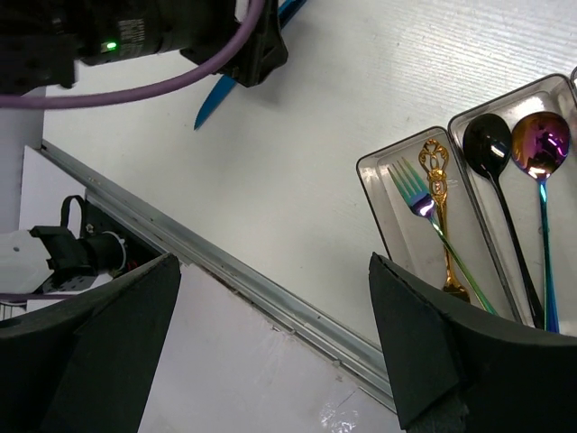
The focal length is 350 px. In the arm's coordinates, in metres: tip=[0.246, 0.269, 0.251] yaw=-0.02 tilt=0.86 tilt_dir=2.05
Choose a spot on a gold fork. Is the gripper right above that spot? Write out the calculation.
Gold fork: at (441, 217)
Spot straight below the gripper: (398, 206)
Gap right in the image ≈ 0.041 m
Gap up in the image ≈ -0.008 m
Image right, in the arm's axes = (cos(yaw), sin(yaw)) = (cos(-0.02), sin(-0.02)) = (1.000, -0.020)
Image up, in the arm's axes = (-sin(yaw), cos(yaw)) = (0.020, 1.000)
Move = gap right × image right + gap up × image up = 0.041 × (1.000, -0.020) + (-0.008) × (0.020, 1.000) = (0.041, -0.009) m
Goal = tip + move = (0.246, 0.269) + (0.041, -0.009) = (0.287, 0.260) m
Distance to move = √(0.041² + (-0.009)²) = 0.042 m
Lined up (within 0.02 m)? 0.042 ≥ 0.02, so no
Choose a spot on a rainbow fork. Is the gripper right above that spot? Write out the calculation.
Rainbow fork: at (410, 191)
Spot straight below the gripper: (398, 206)
Gap right in the image ≈ 0.012 m
Gap up in the image ≈ 0.015 m
Image right, in the arm's axes = (cos(yaw), sin(yaw)) = (cos(-0.02), sin(-0.02)) = (1.000, -0.020)
Image up, in the arm's axes = (-sin(yaw), cos(yaw)) = (0.020, 1.000)
Move = gap right × image right + gap up × image up = 0.012 × (1.000, -0.020) + 0.015 × (0.020, 1.000) = (0.012, 0.015) m
Goal = tip + move = (0.246, 0.269) + (0.012, 0.015) = (0.258, 0.284) m
Distance to move = √(0.012² + 0.015²) = 0.019 m
Lined up (within 0.02 m)? 0.019 < 0.02, so yes
